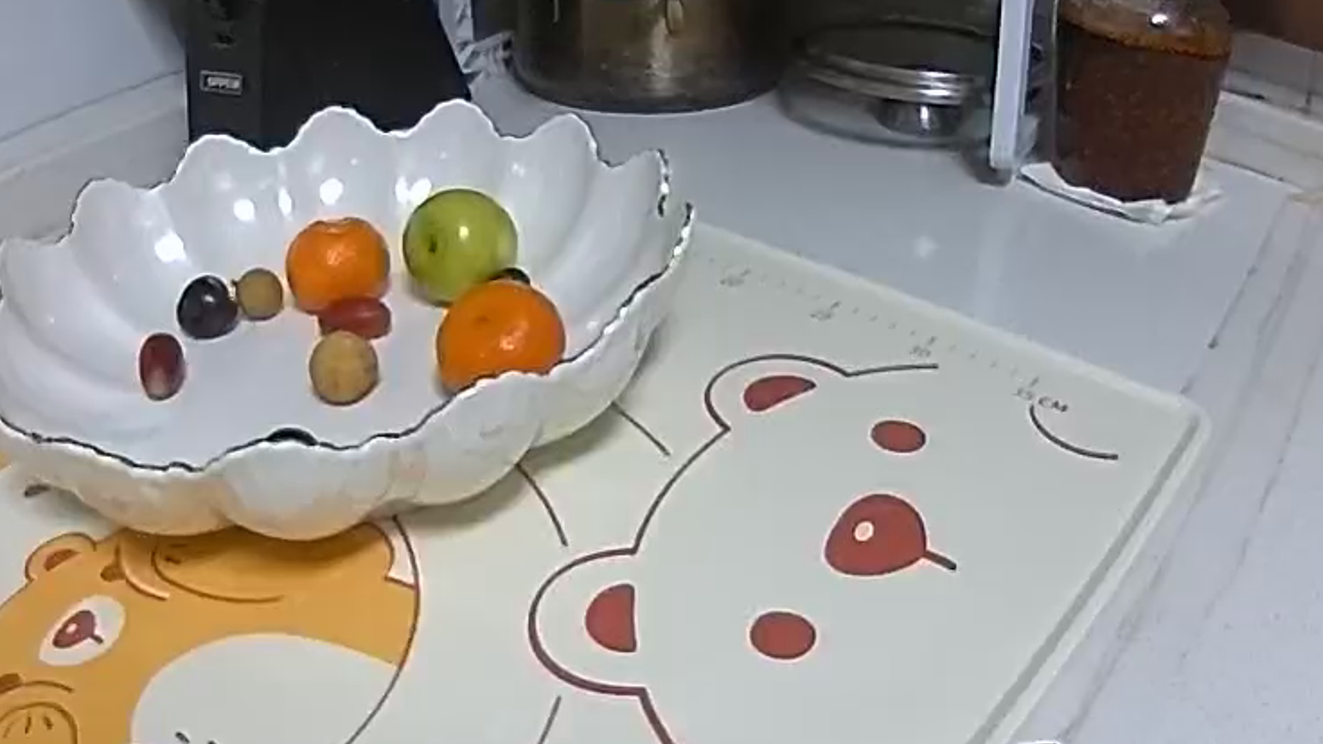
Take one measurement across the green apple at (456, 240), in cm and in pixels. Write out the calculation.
Real size: about 4.8 cm
Edges: (407, 269), (505, 212)
Size in pixels = sqrt((505 - 407)^2 + (269 - 212)^2) = 113 px
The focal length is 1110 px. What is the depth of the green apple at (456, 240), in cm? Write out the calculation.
Distance = focal length * real size / size in pixels = 1110 * 4.8 / 113 = 47.2 cm
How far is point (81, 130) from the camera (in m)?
0.609
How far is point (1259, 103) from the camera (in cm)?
60.2
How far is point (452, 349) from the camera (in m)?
0.393
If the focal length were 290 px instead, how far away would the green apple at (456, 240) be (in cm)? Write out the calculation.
Distance = focal length * real size / size in pixels = 290 * 4.8 / 113 = 12.3 cm
